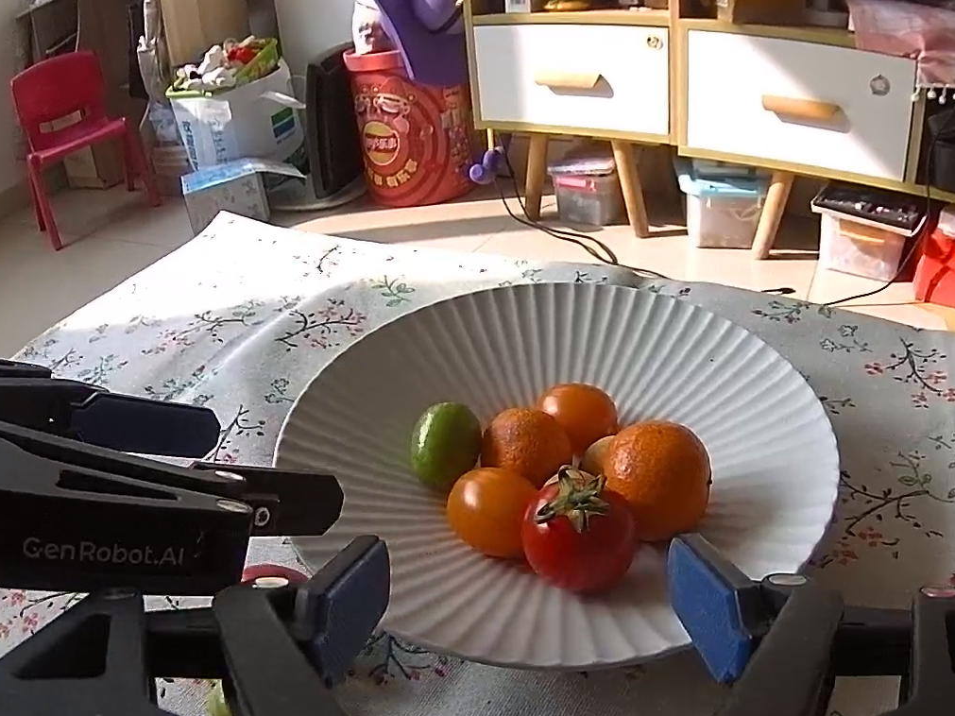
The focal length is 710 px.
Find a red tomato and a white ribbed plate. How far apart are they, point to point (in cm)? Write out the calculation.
Red tomato: pixel (578, 529), depth ≈ 19.7 cm
White ribbed plate: pixel (488, 350), depth ≈ 32.0 cm
Offset in the image plane ≈ 6.5 cm
Depth offset = 32.0 - 19.7 = 12.3 cm
Straight-line distance = √(offset in the image plane² + depth offset²) = √(6.5² + 12.3²) = 13.9 cm
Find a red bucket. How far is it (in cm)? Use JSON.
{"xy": [416, 128], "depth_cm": 133.7}
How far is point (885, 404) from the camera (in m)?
0.305
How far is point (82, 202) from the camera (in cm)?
181.8
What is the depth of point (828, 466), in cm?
22.9
